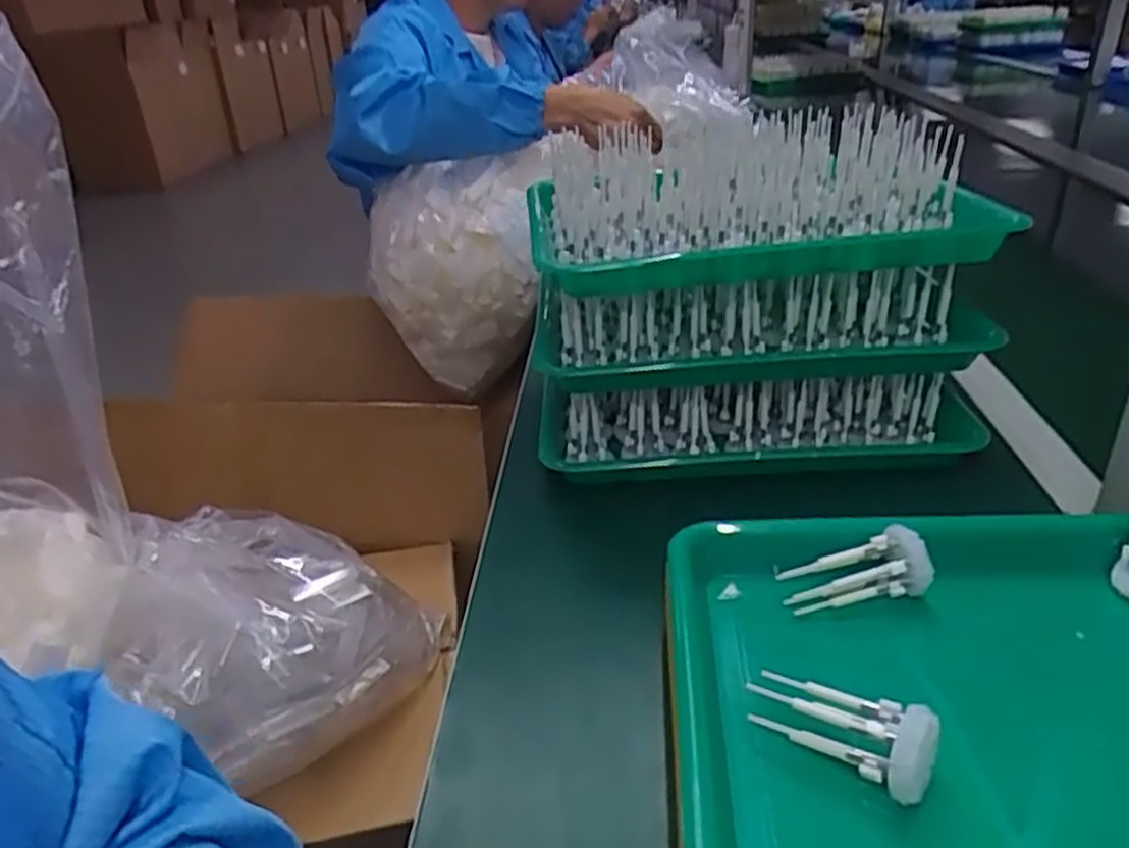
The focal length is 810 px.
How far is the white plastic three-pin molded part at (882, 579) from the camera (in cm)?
43.7
